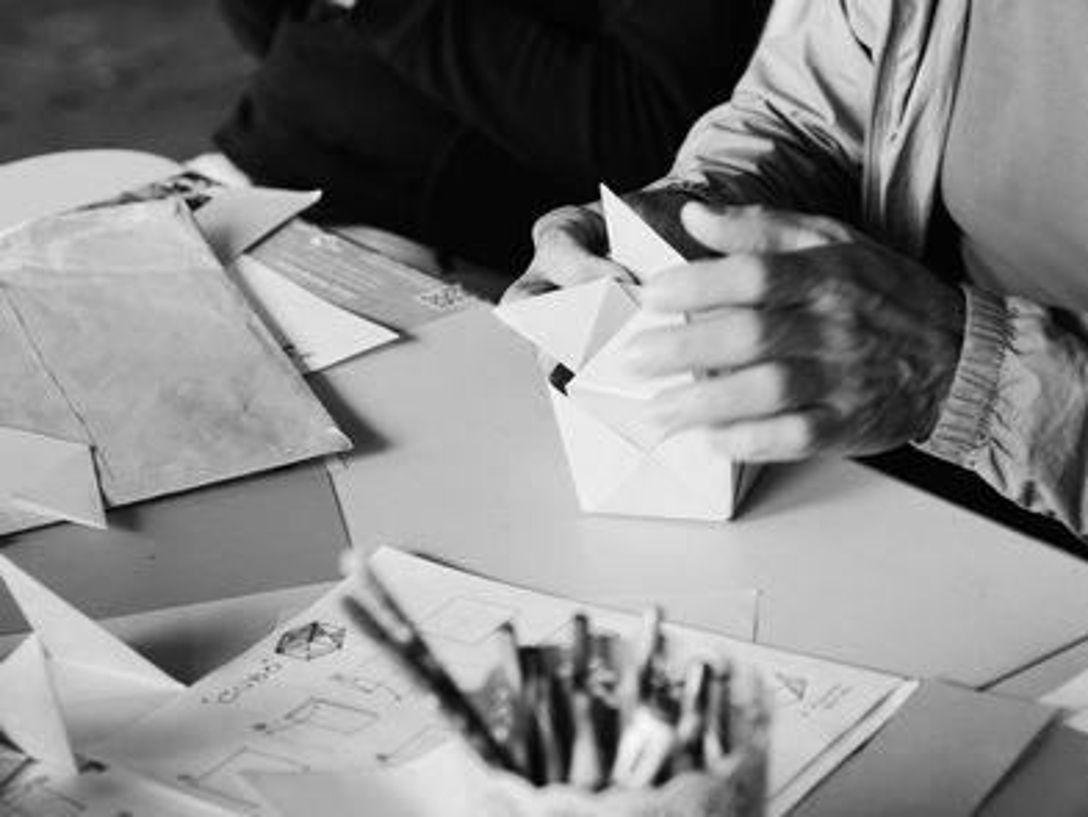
please estimate depth for the jacket cuff @ [973, 383]

145 centimeters

How long is the jacket cuff @ [973, 383] please?

9 centimeters

